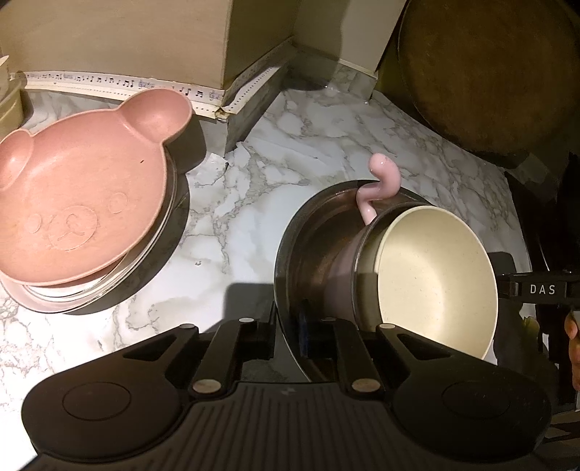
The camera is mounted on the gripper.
What's the distance to the surface at 225,47 from the camera position? Answer: 18.3 centimeters
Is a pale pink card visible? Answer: Nope
Compute the norm of the vector from the pink bear-shaped plate at 83,203 to the surface at 187,316. (Use 'skip' if it's out of view.) Answer: 13.7 centimeters
